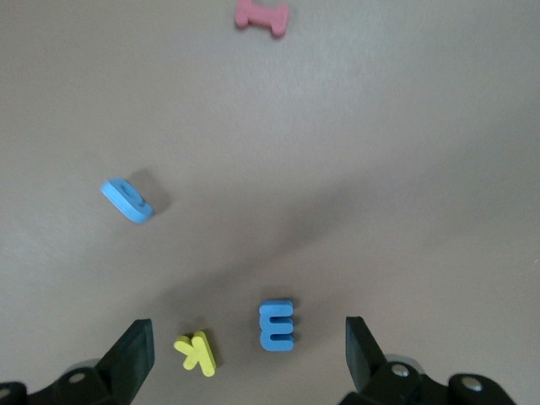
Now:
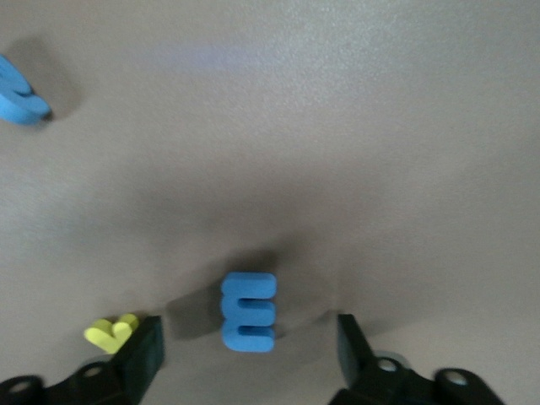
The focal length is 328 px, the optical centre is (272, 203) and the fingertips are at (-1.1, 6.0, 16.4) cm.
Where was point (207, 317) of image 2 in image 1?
[250, 330]
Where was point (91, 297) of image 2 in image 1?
[176, 322]
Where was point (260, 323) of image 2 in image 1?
[284, 332]
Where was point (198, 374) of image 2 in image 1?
[245, 368]
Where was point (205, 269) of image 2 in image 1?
[248, 300]
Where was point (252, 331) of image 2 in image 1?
[279, 337]
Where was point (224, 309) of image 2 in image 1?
[261, 324]
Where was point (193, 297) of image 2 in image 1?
[241, 317]
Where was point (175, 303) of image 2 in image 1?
[229, 322]
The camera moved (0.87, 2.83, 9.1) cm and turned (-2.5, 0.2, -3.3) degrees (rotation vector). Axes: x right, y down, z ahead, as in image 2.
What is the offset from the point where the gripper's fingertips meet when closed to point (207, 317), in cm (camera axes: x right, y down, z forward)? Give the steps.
In image 1: (250, 330)
Lens distortion: small
Without the rotation = (250, 330) rotated by (2.5, -0.2, 3.3) degrees = (242, 312)
Disparity in x = 242 − 207 = 35 px
Pixels from centre = 242 − 272 = -30 px
Depth = (focal length × move right − pixels from centre × move ahead) / disparity = (328 × 0.87 − (-30) × 9.1) / 35 = (285.36 − (-273)) / 35 = 558.36 / 35 = 16.0 cm
Right of the camera = (x − centre x) × depth / focal length = (207 − 272) × 16.0 / 328 = -3.2 cm
Down from the camera = (y − centre y) × depth / focal length = (317 − 203) × 16.0 / 328 = 5.6 cm
Offset = (right, down, depth) − fingertips = (-3.2, 5.6, 16.0) − (-1.1, 6.0, 16.4) = (-2.1, -0.4, -0.4) cm
Would the fingertips close on that exact spot? maybe
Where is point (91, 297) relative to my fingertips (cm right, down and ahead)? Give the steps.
In image 1: (176, 322)
Lens distortion: small
Without the rotation = (176, 322) rotated by (2.5, -0.2, 3.3) degrees = (170, 301)
Disparity in x = 170 − 91 = 79 px
Pixels from centre = 170 − 272 = -102 px
Depth = (focal length × move right − pixels from centre × move ahead) / disparity = (328 × 0.87 − (-102) × 9.1) / 79 = (285.36 − (-928.2)) / 79 = 1213.56 / 79 = 15.4 cm
Right of the camera = (x − centre x) × depth / focal length = (91 − 272) × 15.4 / 328 = -8.5 cm
Down from the camera = (y − centre y) × depth / focal length = (297 − 203) × 15.4 / 328 = 4.4 cm
Offset = (right, down, depth) − fingertips = (-8.5, 4.4, 15.4) − (-1.1, 6.0, 16.4) = (-7.4, -1.6, -1.0) cm
Would the fingertips close on that exact spot? no
